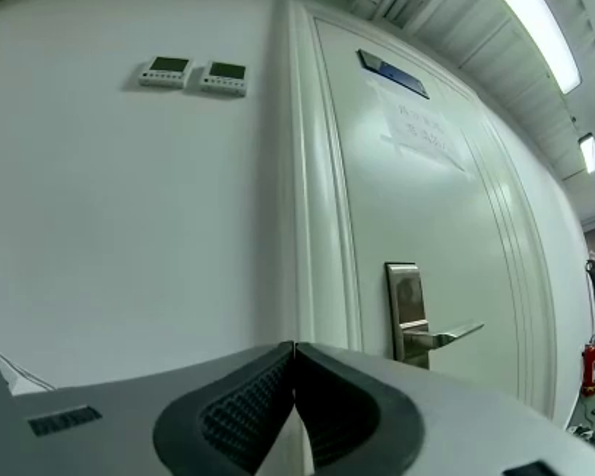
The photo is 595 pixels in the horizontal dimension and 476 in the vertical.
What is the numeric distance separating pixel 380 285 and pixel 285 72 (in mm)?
484

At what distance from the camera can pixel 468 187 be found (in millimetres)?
561

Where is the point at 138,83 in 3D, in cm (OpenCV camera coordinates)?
(-28.6, -27.5, 29.1)

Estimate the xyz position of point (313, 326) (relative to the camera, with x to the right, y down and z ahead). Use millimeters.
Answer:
(21, 116, 277)

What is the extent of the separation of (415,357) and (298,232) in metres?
0.282

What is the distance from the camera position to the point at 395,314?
1.091 ft

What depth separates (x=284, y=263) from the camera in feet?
0.962

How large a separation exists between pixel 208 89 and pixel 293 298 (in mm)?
379

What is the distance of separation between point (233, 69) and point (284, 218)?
321 mm

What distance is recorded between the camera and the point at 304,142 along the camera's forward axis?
350 millimetres

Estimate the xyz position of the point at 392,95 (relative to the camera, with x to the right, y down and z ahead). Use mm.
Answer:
(288, -428, 562)

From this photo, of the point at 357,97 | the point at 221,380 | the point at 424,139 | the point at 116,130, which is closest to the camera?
the point at 221,380

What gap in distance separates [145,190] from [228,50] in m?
0.385

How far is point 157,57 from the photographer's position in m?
0.306

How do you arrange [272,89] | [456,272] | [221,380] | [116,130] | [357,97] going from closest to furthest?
[221,380] < [116,130] < [272,89] < [456,272] < [357,97]

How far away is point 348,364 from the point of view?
86 mm

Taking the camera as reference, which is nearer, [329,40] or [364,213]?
[364,213]

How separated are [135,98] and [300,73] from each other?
0.336 meters

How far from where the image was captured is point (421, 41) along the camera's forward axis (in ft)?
3.570

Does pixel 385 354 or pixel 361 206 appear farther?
pixel 361 206

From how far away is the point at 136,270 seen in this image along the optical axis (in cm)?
22.7

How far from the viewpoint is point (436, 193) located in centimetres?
48.1

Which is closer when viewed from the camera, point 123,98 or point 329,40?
point 123,98
